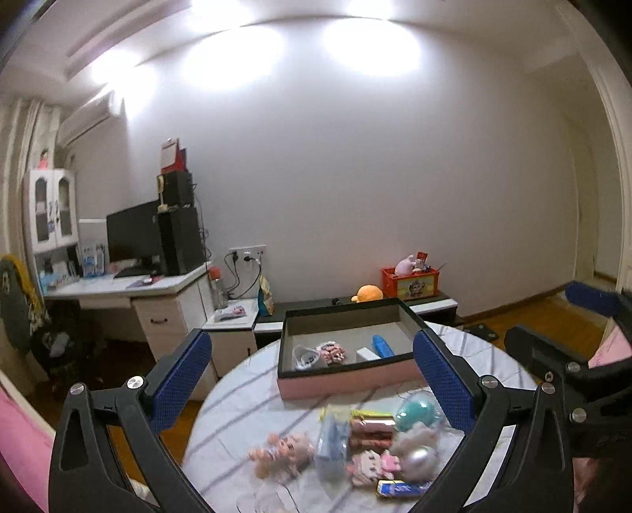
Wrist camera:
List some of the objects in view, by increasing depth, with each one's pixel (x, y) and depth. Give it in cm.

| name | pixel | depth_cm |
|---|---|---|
| clear plastic bag | [330, 455] | 19.0 |
| pink cartoon doll | [292, 451] | 21.9 |
| teal balloon | [422, 409] | 25.6 |
| blue bottle | [380, 346] | 44.2 |
| pink cardboard box | [353, 326] | 56.0 |
| black speaker | [178, 190] | 117.6 |
| black speaker | [183, 251] | 121.4 |
| orange plush toy | [367, 293] | 130.4 |
| black computer monitor | [133, 232] | 131.3 |
| red toy box | [419, 285] | 137.0 |

